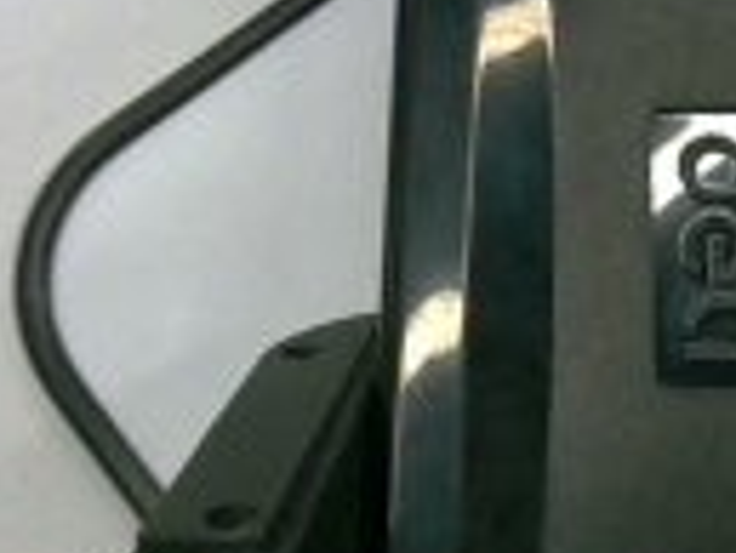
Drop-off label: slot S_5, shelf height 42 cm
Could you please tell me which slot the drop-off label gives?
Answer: Slot S_5.
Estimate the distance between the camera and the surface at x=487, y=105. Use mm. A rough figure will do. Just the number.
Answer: 83
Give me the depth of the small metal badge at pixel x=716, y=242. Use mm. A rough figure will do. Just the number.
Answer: 78
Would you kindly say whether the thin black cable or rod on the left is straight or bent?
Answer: It is bent, curving outwards to the left.
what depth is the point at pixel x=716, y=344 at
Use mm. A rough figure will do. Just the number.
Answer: 77
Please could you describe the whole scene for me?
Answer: A dark grey surface with a shiny plate of raised lettering fills the right side, edged by glossy black strips that catch the light. On the left, a black part with two holes sits at the bottom, and a thin black cable or rod curves across a pale, plain background. The image is quite blurry.
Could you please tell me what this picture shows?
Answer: It is a blurry close-up of a dark object with glossy vertical strips and a raised-letter plate, beside a black bracket-like part and a curved black cable or rod against a pale background.
